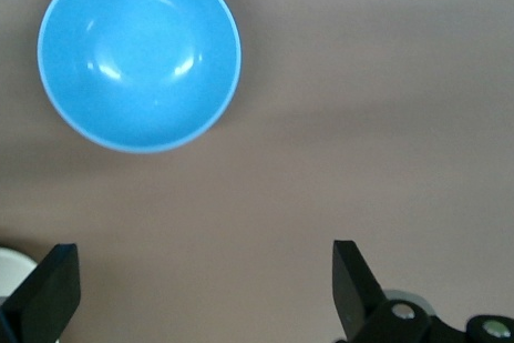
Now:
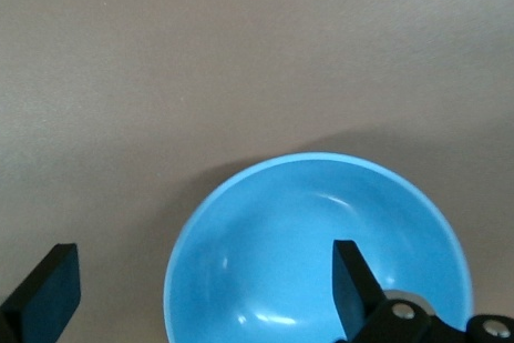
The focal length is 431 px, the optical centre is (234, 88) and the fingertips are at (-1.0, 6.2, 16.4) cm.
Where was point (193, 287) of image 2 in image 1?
[61, 32]
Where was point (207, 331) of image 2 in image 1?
[65, 63]
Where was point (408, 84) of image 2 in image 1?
out of view
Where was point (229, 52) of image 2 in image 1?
out of view
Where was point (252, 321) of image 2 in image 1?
[96, 69]
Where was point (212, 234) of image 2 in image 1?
out of view
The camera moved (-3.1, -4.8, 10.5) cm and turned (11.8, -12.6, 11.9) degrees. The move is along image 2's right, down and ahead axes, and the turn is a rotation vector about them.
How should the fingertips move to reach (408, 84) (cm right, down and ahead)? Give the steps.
Match in image 1: out of view, so can't triangulate
Depth ≈ 23.8 cm
Right of the camera = (x − centre x) × depth ÷ focal length = (408 − 234) × 23.8 ÷ 431 = 9.6 cm
Down from the camera = (y − centre y) × depth ÷ focal length = (84 − 88) × 23.8 ÷ 431 = -0.2 cm
From the fingertips = (right, down, depth) − fingertips = (9.6, -0.2, 23.8) − (-1.0, 6.2, 16.4) = (10.6, -6.4, 7.4) cm
Would closing now pinch that exact spot? no
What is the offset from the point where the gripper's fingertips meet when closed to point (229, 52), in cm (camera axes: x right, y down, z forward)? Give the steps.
Match in image 1: out of view, so can't triangulate
Depth ≈ 24.2 cm
Right of the camera = (x − centre x) × depth ÷ focal length = (229 − 234) × 24.2 ÷ 431 = -0.3 cm
Down from the camera = (y − centre y) × depth ÷ focal length = (52 − 88) × 24.2 ÷ 431 = -2.0 cm
From the fingertips = (right, down, depth) − fingertips = (-0.3, -2.0, 24.2) − (-1.0, 6.2, 16.4) = (0.7, -8.2, 7.8) cm
Would closing now pinch that exact spot? no
